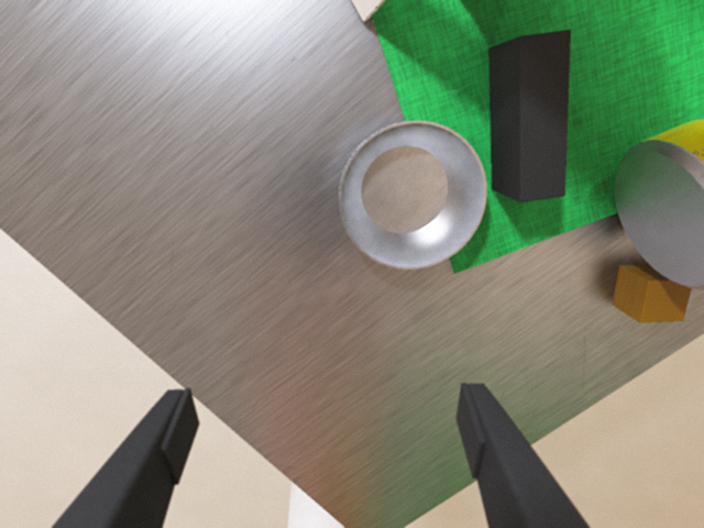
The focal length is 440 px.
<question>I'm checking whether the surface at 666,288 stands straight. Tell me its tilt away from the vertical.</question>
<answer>90°</answer>
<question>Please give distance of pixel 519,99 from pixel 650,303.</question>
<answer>157mm</answer>
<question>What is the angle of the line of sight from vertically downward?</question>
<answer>19°</answer>
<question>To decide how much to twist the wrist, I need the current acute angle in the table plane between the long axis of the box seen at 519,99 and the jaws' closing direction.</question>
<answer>83°</answer>
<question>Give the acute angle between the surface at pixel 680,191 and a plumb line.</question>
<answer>0°</answer>
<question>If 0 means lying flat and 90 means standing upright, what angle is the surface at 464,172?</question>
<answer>58°</answer>
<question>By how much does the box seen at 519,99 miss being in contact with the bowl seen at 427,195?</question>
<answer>13mm</answer>
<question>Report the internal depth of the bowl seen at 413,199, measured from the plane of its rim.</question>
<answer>26mm</answer>
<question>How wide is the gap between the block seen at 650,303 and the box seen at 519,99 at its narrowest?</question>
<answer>89mm</answer>
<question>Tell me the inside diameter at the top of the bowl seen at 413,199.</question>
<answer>78mm</answer>
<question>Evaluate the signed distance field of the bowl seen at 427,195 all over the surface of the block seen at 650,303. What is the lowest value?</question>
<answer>116mm</answer>
